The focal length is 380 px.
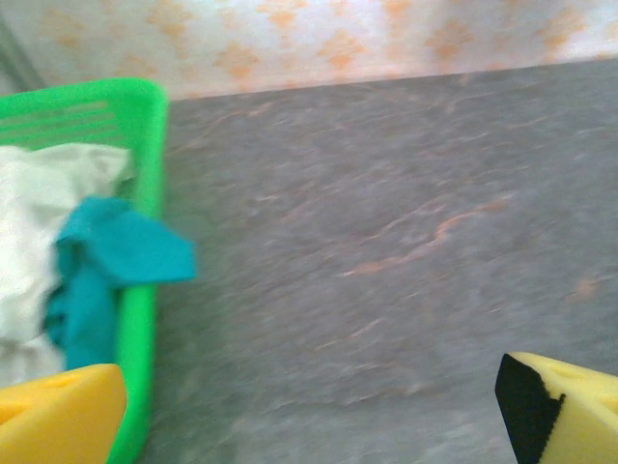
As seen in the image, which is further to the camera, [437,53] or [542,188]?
[437,53]

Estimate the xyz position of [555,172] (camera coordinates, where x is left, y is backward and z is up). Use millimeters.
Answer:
(-248, -371, 59)

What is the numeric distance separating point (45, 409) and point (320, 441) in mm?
202

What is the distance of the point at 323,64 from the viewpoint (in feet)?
1.70

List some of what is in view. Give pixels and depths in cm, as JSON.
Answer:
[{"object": "cream cloth", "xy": [39, 222], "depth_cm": 23.7}, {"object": "teal shirt", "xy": [106, 266], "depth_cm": 20.3}]

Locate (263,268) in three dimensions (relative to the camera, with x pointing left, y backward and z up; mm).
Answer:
(35, -327, -30)

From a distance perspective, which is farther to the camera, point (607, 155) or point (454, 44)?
point (454, 44)

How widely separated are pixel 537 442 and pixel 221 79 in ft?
1.80

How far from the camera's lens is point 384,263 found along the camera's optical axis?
32.0 cm

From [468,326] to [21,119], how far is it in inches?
17.62

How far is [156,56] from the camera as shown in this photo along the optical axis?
1.664ft

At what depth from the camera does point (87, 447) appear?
0.262 ft

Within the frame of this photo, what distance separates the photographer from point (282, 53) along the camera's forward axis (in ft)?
1.66

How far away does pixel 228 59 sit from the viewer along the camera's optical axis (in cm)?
51.1

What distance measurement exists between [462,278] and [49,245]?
28.9 cm

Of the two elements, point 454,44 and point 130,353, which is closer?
point 130,353

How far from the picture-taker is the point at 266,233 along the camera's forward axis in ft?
1.16

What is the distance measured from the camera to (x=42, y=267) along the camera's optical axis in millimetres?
218
